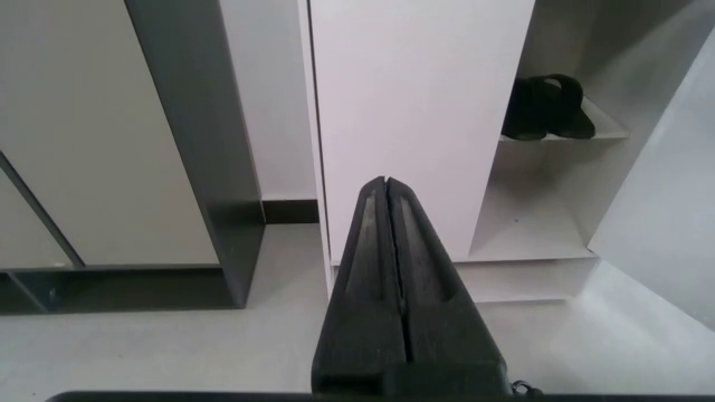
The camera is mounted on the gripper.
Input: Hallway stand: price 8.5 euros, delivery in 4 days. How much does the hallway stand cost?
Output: The hallway stand costs 8.5 euros.
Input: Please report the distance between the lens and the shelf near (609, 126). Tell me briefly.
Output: The shelf near (609, 126) is at a depth of 0.558 m.
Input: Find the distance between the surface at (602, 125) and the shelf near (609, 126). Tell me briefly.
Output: Straight-line distance, the surface at (602, 125) to the shelf near (609, 126): 0.009 m.
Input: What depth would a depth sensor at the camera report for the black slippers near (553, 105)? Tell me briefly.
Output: Looking through the camera, the black slippers near (553, 105) is about 0.576 m away.
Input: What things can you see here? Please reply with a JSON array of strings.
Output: ["black gripper", "white cabinet", "black slippers", "shelf", "grey-framed cabinet", "pale floor"]
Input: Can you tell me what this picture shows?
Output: A black gripper points toward a white cabinet with one side open, showing dark footwear on a shelf, with a grey-framed cabinet standing to the left on a pale floor.
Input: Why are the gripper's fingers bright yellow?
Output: They're black, not yellow.
